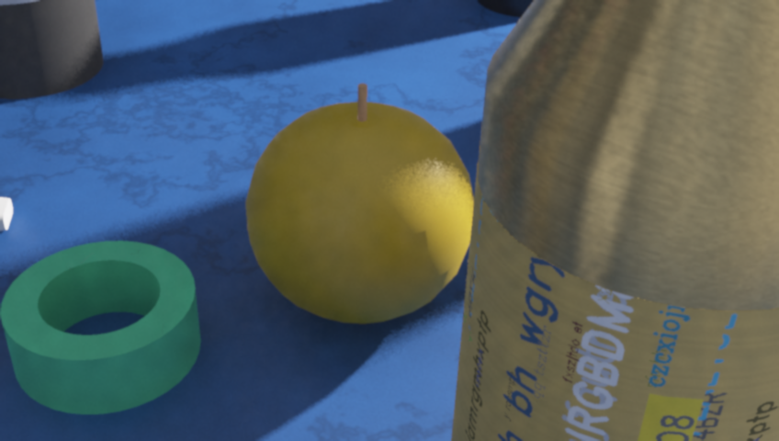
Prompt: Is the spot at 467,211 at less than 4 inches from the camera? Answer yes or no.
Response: No

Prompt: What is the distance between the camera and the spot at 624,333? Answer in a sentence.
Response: The camera sees the spot at 624,333 at a depth of 5.5 inches.

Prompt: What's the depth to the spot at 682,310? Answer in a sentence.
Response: The z-distance from the camera to the spot at 682,310 is 5.3 inches.

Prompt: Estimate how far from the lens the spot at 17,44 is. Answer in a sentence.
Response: The scene depth at the spot at 17,44 is 15.0 inches.

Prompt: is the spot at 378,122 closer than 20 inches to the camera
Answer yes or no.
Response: Yes

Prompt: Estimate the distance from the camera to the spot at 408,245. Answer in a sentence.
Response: The camera sees the spot at 408,245 at a depth of 9.9 inches.

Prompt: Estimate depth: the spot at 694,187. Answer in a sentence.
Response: Along the camera's viewing axis, the spot at 694,187 is 4.9 inches out.

